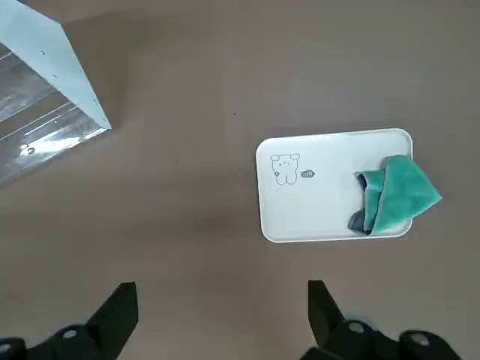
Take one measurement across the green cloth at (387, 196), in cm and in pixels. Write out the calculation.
Actual size ~ 10.9 cm
Opposite edges: (375, 171), (400, 223)
Size in pixels = sqrt((400 - 375)**2 + (223 - 171)**2) = 58 px
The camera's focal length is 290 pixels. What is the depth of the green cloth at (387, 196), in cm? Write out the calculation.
Distance from the camera = focal length * actual size / size in pixels = 290 * 10.9 / 58 = 54.5 cm
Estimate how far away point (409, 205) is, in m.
0.543
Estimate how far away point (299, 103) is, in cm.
57.9
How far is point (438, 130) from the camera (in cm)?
56.3
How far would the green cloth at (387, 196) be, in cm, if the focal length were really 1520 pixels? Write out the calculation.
Distance from the camera = focal length * actual size / size in pixels = 1520 * 10.9 / 58 = 285.7 cm
